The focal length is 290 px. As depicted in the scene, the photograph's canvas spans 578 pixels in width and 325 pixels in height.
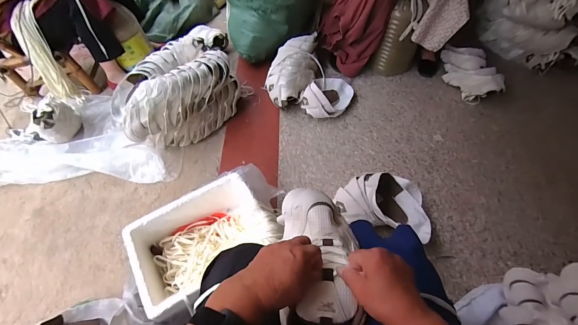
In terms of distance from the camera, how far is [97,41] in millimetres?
1180

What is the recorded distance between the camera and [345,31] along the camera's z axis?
1.22 metres

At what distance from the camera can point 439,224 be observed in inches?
35.91

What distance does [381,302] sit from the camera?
318mm

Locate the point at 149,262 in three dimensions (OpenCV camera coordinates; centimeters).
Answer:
(-37.5, 27.0, 76.7)

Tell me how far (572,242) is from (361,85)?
911mm

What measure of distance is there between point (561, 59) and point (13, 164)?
2.45 metres

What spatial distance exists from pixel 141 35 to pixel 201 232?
1019mm

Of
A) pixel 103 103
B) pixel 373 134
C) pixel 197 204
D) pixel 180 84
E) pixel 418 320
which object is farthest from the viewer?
pixel 103 103

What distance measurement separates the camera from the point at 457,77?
49.58 inches

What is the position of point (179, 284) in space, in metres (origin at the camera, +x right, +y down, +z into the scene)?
(-0.277, 0.308, 0.720)

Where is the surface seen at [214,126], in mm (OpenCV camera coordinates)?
(-295, -141, 1134)

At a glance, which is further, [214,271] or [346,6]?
[346,6]

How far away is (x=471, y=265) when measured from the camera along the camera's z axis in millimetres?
837

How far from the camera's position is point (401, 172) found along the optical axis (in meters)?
1.04

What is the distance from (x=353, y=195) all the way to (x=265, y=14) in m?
0.86

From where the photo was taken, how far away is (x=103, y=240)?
950mm

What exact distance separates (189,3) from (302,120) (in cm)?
104.3

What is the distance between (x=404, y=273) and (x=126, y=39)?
143.7 cm

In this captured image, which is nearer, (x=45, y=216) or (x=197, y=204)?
(x=197, y=204)

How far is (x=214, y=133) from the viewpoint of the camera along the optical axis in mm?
1157

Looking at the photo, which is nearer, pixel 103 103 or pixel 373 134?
pixel 373 134

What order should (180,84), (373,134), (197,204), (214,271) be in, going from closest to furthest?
(214,271) < (197,204) < (180,84) < (373,134)
